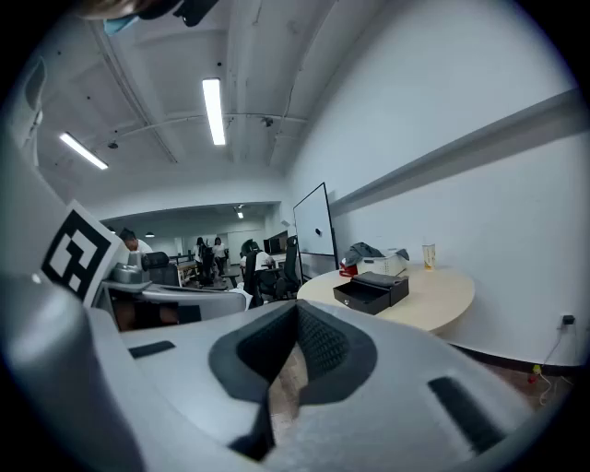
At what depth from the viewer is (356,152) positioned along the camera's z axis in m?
1.214

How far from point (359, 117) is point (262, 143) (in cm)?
240.2

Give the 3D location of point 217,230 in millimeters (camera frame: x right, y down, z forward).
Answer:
(-2874, -117, 4677)

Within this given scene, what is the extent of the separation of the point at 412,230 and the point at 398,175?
472mm

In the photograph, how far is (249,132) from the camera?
2.335 m

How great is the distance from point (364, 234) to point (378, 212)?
30.8 centimetres

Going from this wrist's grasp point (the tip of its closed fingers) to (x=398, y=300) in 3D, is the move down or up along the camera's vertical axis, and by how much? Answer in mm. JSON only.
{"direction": "down", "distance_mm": 219}

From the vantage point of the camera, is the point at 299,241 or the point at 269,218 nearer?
the point at 299,241

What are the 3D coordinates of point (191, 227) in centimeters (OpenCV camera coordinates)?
(-383.6, -21.9, 440.1)

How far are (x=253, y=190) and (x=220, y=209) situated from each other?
2260 mm

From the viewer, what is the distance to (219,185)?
3088 mm

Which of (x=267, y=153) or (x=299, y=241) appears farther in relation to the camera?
(x=267, y=153)

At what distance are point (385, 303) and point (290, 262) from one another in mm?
1670

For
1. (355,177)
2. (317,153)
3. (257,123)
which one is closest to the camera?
(355,177)

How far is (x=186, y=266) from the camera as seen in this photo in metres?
3.294

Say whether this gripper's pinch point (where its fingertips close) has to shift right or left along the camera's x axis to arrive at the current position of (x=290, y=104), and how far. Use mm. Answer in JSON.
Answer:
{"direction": "left", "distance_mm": 71}

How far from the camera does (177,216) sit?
4.263 m

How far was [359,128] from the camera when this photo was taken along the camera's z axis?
1.091 m

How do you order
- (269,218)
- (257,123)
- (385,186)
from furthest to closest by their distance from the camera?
(269,218), (257,123), (385,186)

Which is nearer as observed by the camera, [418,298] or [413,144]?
[418,298]

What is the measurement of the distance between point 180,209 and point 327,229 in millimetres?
3476

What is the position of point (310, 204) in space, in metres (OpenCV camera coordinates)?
(0.211, -0.430, 2.020)

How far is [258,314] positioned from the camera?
0.076 meters

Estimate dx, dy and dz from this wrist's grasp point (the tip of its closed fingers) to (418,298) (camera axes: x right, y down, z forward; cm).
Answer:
(50.6, 21.3, 32.2)

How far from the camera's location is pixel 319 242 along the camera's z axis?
1.852 m

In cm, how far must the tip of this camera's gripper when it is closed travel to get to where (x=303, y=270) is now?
331.8

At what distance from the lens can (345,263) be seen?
942 mm
